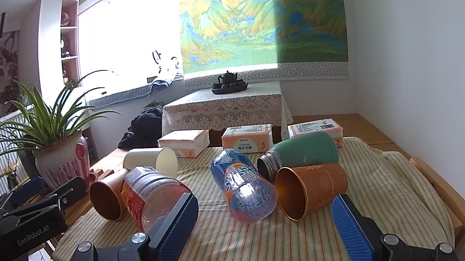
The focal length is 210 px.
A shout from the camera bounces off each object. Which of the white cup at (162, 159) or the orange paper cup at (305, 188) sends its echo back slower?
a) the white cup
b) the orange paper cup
a)
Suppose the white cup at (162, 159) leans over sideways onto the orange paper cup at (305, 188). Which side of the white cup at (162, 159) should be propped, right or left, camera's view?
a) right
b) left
a)
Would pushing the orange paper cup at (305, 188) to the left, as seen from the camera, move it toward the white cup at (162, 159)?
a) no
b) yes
b)
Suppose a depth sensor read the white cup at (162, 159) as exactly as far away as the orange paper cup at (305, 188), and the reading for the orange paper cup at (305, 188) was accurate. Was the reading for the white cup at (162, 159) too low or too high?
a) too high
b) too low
b)
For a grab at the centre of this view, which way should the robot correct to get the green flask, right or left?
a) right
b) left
a)
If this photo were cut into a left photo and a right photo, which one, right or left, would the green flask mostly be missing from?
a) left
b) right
a)
